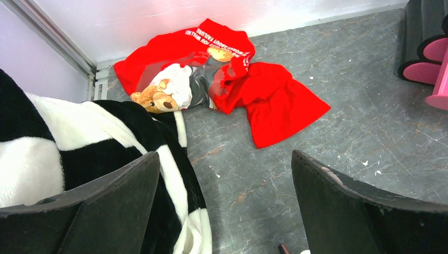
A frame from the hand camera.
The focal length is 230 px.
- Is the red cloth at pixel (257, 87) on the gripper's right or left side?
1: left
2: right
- 2
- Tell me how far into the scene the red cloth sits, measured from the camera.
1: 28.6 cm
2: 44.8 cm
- 2
